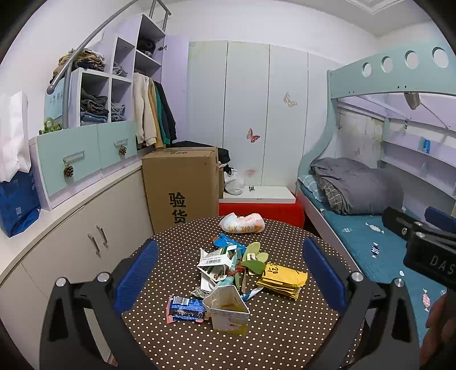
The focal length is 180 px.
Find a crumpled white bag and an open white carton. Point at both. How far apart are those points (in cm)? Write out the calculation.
Crumpled white bag: pixel (242, 223), depth ≈ 48.6 cm
Open white carton: pixel (227, 312), depth ≈ 18.7 cm
Gap across the image ≈ 7.5 cm
Depth gap = 48.6 − 18.7 = 29.9 cm
Distance = √(gap across the image² + depth gap²) = √(7.5² + 29.9²) = 30.8 cm
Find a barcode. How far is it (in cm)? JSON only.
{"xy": [214, 260], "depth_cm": 31.5}
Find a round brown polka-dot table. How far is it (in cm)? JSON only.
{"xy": [285, 336], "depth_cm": 20.8}
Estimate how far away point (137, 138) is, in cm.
102.3
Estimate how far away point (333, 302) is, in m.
0.062
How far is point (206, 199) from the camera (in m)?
1.052
